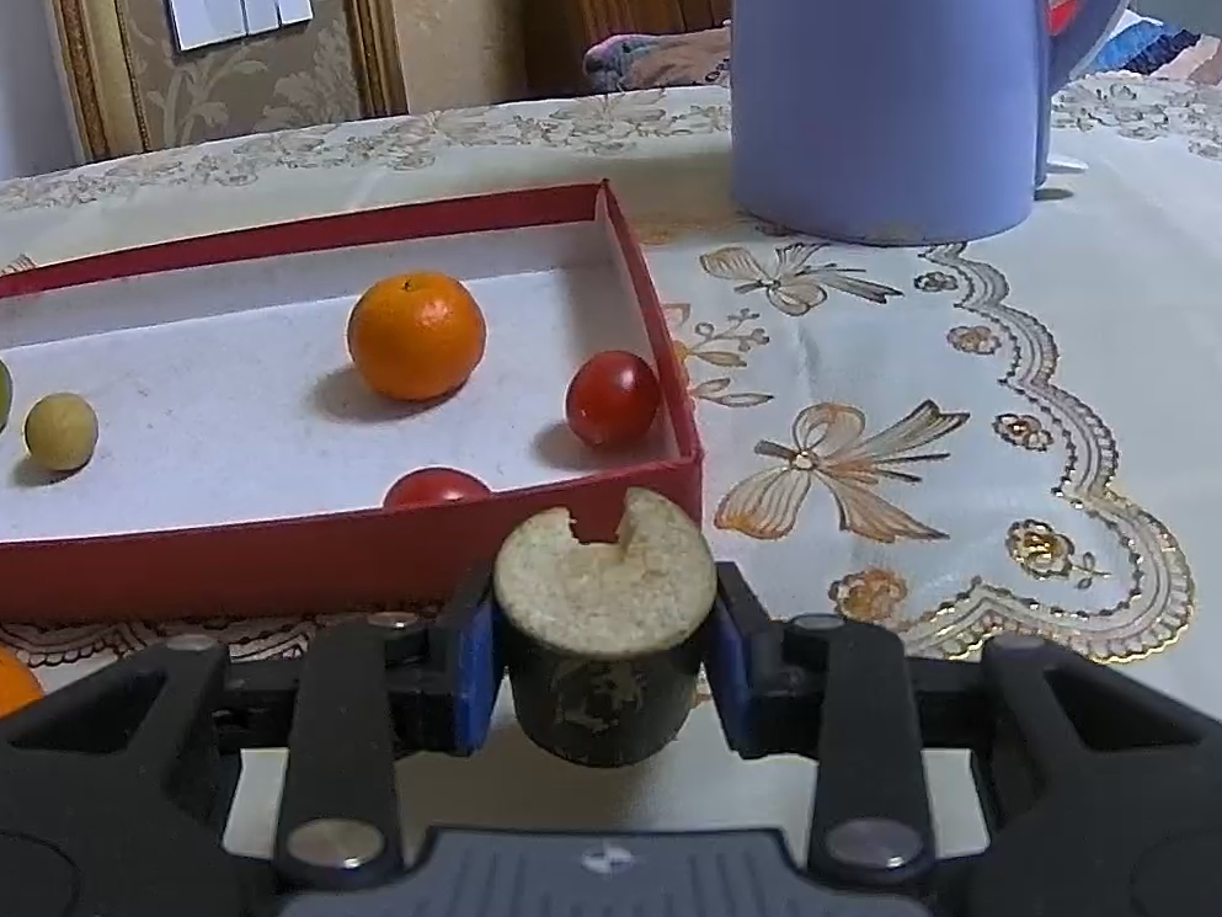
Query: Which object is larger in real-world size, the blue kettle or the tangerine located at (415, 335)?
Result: blue kettle
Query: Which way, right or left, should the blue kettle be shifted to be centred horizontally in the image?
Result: left
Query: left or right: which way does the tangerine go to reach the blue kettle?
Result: right
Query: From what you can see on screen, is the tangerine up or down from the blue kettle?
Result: down
